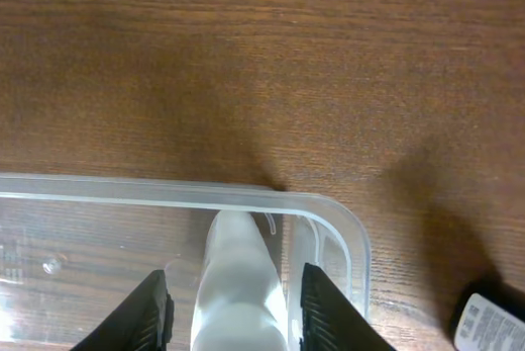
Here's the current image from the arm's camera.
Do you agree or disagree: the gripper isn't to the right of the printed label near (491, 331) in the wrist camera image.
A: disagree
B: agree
B
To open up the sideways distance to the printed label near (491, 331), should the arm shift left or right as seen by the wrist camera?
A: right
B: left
B
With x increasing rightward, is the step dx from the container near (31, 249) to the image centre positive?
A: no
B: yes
B
